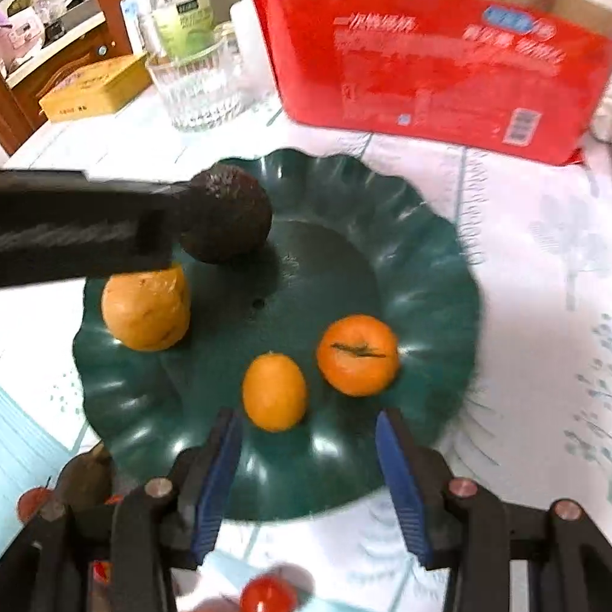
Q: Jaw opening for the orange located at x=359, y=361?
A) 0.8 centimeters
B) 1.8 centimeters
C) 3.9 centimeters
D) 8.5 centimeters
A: C
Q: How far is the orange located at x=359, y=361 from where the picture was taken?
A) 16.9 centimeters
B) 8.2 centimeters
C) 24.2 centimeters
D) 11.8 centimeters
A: A
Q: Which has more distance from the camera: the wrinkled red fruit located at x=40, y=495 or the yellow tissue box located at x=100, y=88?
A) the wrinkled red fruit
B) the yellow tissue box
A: B
